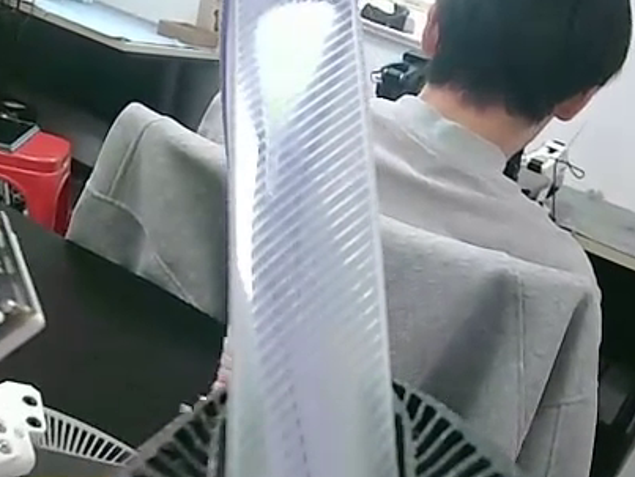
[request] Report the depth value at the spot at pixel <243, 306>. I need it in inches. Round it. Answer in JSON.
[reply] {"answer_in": 5}
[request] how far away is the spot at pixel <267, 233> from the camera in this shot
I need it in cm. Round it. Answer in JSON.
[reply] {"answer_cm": 12}
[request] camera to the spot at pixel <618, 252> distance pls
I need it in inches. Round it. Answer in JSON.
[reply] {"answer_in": 64}
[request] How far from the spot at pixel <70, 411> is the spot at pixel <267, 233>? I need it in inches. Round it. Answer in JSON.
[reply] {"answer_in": 16}
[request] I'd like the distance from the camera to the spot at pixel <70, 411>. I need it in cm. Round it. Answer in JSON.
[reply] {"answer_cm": 48}
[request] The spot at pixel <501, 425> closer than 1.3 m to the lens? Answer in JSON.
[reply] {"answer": true}
